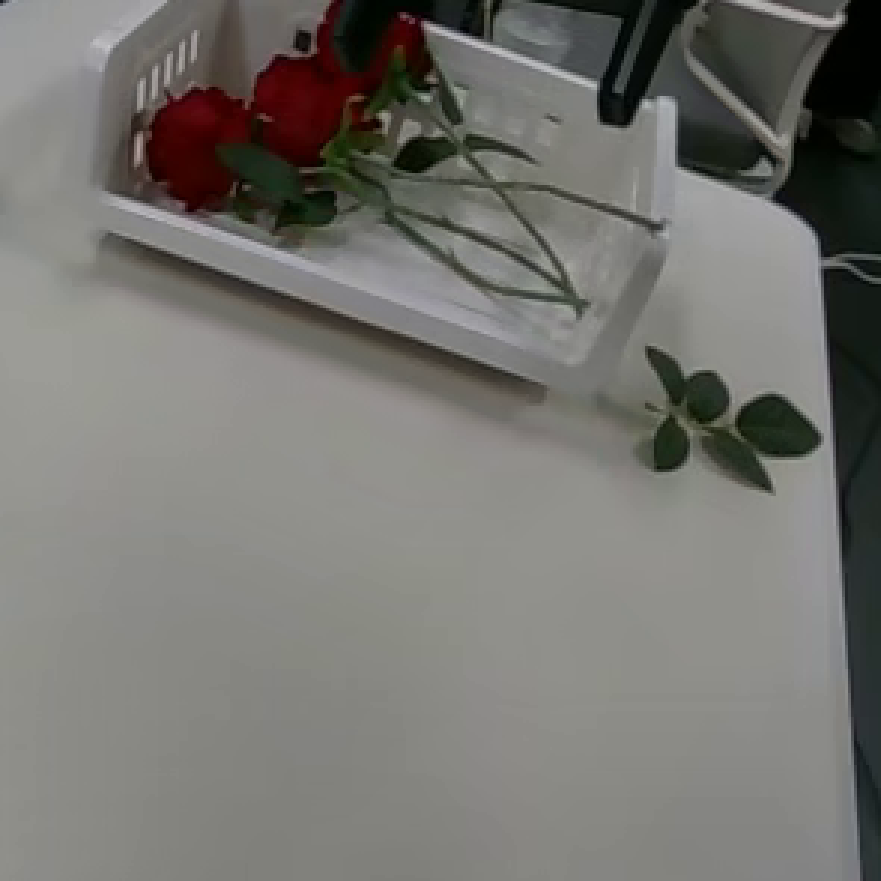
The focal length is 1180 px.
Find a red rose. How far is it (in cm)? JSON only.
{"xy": [186, 141], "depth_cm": 75.1}
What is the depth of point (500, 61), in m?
0.87
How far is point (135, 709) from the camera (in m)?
0.51
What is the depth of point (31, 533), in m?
0.56
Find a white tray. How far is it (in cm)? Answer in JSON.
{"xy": [222, 16], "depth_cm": 87.9}
